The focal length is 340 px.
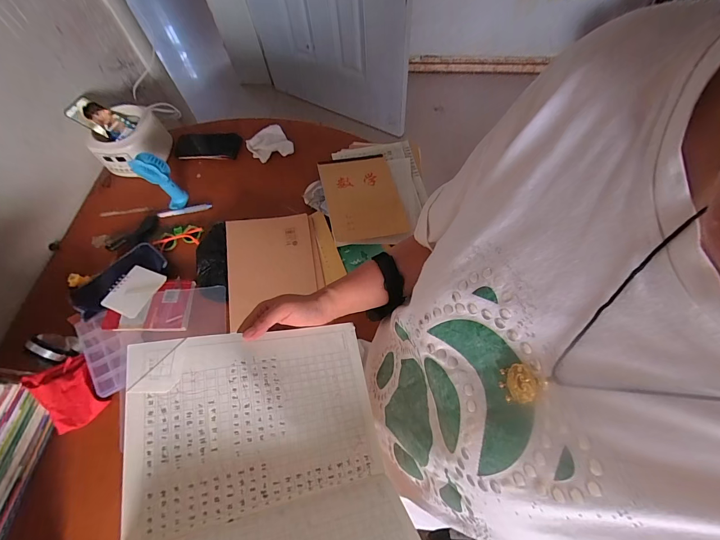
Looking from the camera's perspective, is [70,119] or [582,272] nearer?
[582,272]

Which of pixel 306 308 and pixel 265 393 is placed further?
pixel 306 308

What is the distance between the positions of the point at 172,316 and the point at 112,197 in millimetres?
412

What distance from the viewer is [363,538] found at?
321 mm

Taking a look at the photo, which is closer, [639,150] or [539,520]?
[639,150]

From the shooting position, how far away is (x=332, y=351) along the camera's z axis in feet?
1.434

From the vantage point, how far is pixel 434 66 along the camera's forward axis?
1961 millimetres

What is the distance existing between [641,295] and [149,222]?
2.880 ft

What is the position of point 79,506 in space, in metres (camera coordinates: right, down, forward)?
(-0.478, 0.403, 0.576)

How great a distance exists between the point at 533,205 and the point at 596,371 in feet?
0.353

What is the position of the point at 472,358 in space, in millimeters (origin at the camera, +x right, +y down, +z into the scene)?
(85, 67, 254)

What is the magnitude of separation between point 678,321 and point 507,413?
112mm

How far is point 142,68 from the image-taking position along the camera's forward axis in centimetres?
97.3

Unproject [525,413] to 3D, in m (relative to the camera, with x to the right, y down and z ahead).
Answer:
(0.106, 0.092, 0.218)

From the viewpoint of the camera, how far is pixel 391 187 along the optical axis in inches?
32.46

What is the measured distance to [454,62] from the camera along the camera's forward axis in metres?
1.959

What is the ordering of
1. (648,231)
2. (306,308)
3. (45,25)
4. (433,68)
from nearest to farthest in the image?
(648,231)
(306,308)
(45,25)
(433,68)

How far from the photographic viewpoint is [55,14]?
744 mm

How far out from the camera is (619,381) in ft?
0.580

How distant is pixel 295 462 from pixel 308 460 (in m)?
0.014

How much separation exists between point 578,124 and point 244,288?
64.4cm

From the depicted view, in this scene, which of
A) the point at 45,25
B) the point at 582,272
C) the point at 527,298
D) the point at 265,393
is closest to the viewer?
the point at 582,272

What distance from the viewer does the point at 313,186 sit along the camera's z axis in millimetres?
820
